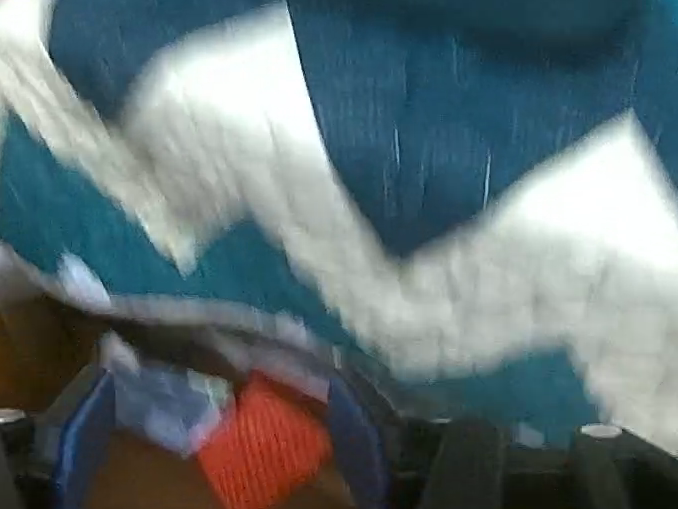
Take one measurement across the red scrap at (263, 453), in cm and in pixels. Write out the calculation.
True span ~ 8.4 cm
Edge pixels: (232, 410), (293, 493)
Apparent span = sqrt((293 - 232)**2 + (493 - 410)**2) = 103 px
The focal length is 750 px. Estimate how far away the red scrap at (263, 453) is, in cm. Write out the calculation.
Distance = focal length * true span / apparent span = 750 * 8.4 / 103 = 61.2 cm
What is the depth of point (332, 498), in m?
0.562
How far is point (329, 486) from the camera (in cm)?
56.8
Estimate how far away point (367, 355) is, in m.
0.373
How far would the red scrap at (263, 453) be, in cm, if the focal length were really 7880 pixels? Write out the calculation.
Distance = focal length * true span / apparent span = 7880 * 8.4 / 103 = 642.6 cm
